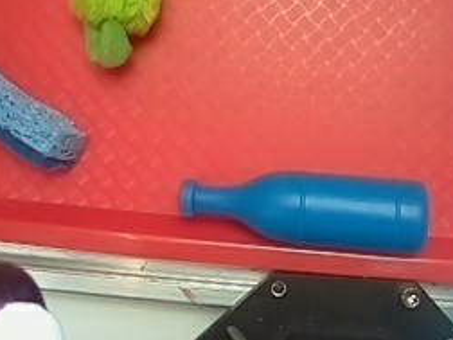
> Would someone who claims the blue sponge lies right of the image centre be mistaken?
Yes
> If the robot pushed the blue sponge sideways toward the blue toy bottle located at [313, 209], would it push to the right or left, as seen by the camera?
Right
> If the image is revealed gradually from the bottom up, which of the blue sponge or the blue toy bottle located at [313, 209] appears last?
The blue sponge
